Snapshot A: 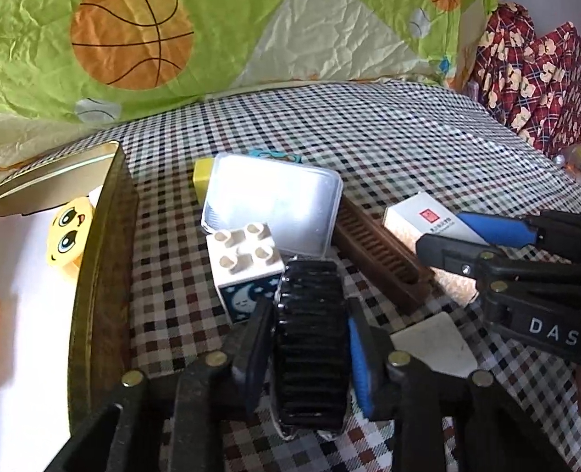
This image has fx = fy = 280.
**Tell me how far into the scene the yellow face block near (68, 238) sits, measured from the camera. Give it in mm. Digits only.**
128

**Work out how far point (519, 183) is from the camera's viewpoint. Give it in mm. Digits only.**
250

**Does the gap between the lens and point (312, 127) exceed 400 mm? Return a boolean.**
False

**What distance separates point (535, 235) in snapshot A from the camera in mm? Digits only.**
119

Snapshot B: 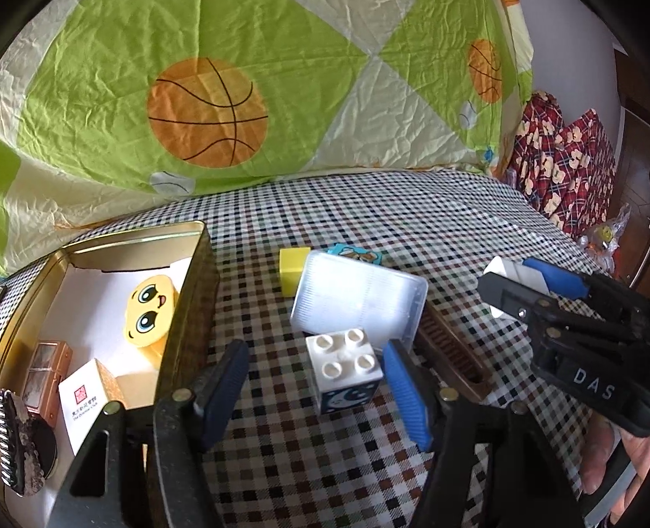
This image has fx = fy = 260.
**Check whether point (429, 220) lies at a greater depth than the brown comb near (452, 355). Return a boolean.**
True

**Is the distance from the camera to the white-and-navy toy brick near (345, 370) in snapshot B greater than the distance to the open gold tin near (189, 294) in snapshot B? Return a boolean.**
False

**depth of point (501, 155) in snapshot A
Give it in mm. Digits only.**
296

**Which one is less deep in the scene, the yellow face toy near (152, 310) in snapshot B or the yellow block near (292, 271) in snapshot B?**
yellow face toy

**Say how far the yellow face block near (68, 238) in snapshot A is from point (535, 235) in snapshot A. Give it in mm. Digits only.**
277

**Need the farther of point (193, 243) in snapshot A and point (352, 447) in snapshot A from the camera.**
point (193, 243) in snapshot A

